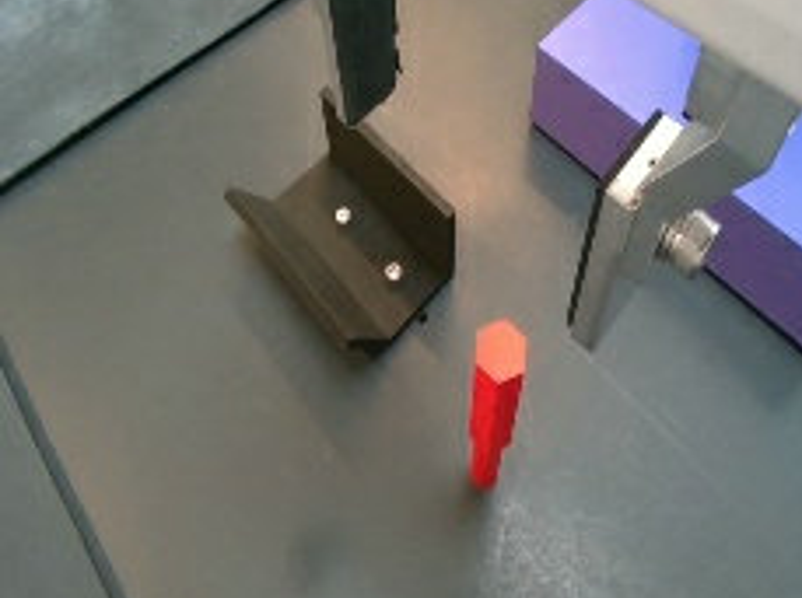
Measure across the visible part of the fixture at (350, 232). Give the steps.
Real size ≈ 12.2 cm
Endpoints: (294, 178), (425, 304)
Size in pixels = √((425 - 294)² + (304 - 178)²) = 182 px
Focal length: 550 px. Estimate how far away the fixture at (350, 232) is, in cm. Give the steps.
Depth = focal length · real size / size in pixels = 550 · 12.2 / 182 = 36.9 cm
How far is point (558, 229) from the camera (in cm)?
37.4
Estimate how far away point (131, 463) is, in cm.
30.6
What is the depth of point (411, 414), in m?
0.318
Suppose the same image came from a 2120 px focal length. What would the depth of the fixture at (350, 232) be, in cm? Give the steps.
Depth = focal length · real size / size in pixels = 2120 · 12.2 / 182 = 142.1 cm
